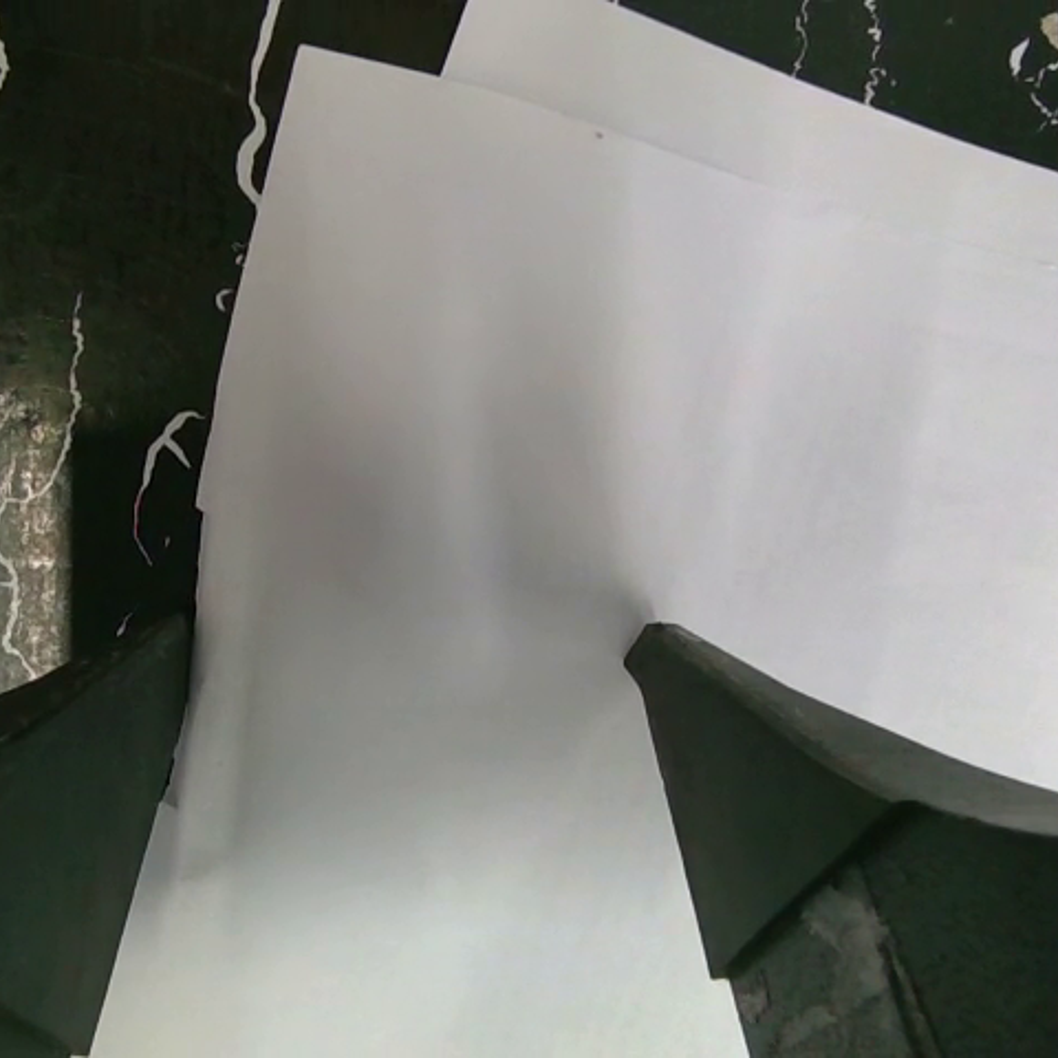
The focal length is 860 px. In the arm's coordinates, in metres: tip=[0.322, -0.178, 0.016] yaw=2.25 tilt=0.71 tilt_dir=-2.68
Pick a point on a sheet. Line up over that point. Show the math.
Sheet: pixel (589, 60)
Spot straight below the gripper: (402, 637)
Offset right in the image ~ 0.032 m
Offset up in the image ~ 0.100 m
Image right, in the arm's axes = (cos(yaw), sin(yaw)) = (cos(2.25), sin(2.25)) = (-0.628, 0.778)
Image up, in the arm's axes = (-sin(yaw), cos(yaw)) = (-0.778, -0.628)
Move = offset right * image right + offset up * image up = 0.032 * (-0.628, 0.778) + 0.100 * (-0.778, -0.628) = (-0.098, -0.038) m
Target = tip + move = (0.322, -0.178) + (-0.098, -0.038) = (0.224, -0.216) m
Length of the move = sqrt((-0.098)**2 + (-0.038)**2) = 0.105 m
Already lined up (within 0.02 m)? 0.105 >= 0.02, so no
